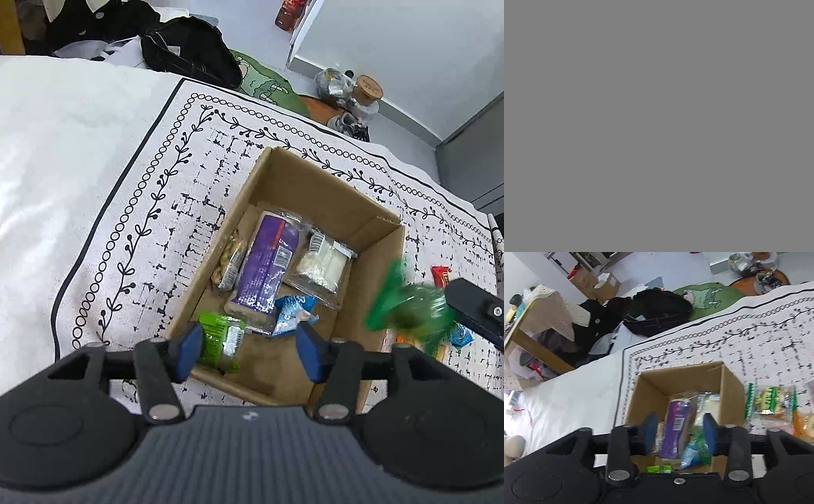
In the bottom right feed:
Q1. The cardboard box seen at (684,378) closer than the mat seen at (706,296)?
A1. yep

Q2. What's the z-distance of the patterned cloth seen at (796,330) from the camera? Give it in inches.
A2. I'd estimate 12.0 inches.

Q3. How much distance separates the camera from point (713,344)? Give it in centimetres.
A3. Depth: 40.7 centimetres.

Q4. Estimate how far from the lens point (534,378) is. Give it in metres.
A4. Somewhere near 1.378 metres.

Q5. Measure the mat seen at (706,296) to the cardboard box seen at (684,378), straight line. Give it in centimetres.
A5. approx 101.5 centimetres

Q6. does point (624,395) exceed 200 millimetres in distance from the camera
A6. yep

